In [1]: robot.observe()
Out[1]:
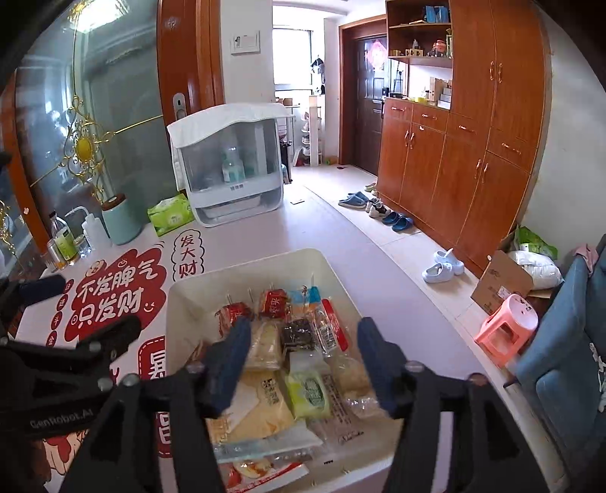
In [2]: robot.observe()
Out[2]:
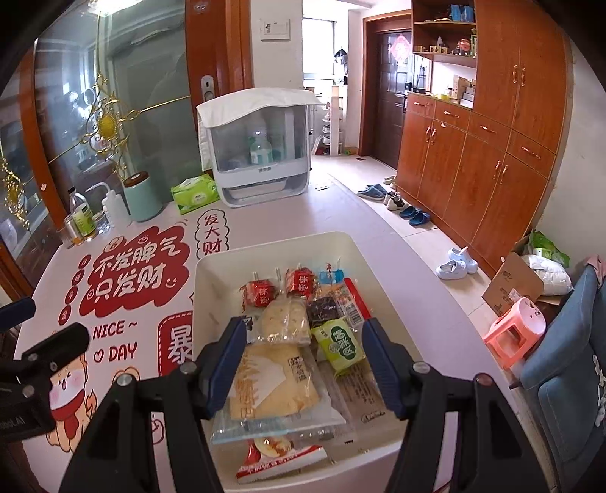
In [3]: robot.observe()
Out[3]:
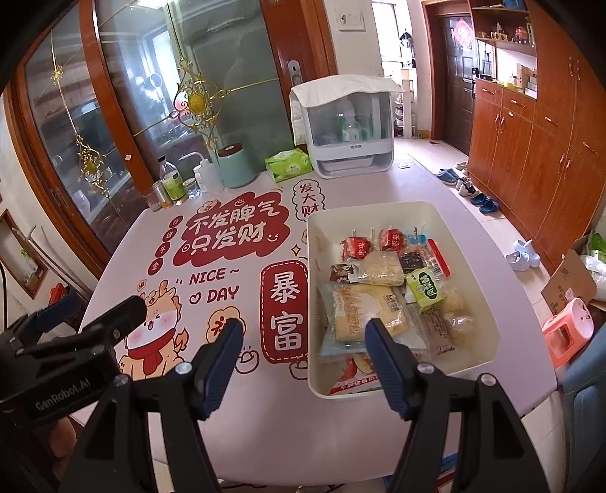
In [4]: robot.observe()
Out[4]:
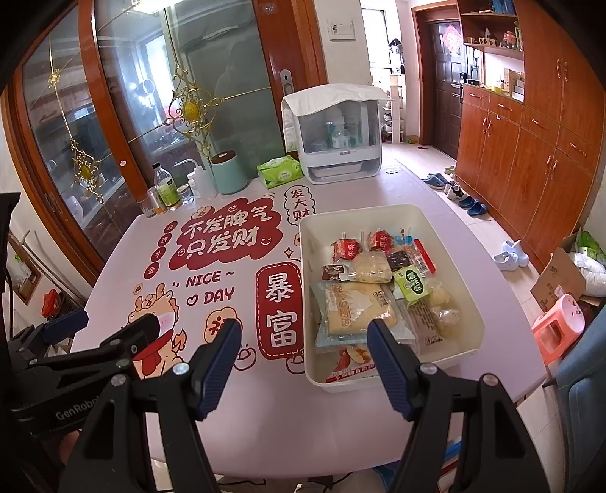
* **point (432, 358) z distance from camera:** 10 inches
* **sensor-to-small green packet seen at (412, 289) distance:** 12 inches
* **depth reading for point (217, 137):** 27 inches
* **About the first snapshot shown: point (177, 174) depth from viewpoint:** 21 inches
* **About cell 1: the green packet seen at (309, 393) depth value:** 8 inches
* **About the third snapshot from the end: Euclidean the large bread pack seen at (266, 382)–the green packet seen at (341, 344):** 4 inches
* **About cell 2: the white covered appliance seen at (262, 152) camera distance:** 20 inches
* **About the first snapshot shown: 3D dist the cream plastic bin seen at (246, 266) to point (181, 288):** 4 inches
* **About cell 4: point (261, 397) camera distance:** 11 inches
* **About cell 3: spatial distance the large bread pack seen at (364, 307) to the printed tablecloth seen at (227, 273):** 12 inches
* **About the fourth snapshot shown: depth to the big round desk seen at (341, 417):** 10 inches
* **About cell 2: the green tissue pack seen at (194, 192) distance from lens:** 22 inches
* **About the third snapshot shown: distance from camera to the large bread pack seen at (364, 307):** 11 inches
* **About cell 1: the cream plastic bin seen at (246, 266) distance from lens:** 13 inches
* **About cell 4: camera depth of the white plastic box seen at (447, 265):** 12 inches
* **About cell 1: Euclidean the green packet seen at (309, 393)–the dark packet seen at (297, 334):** 3 inches
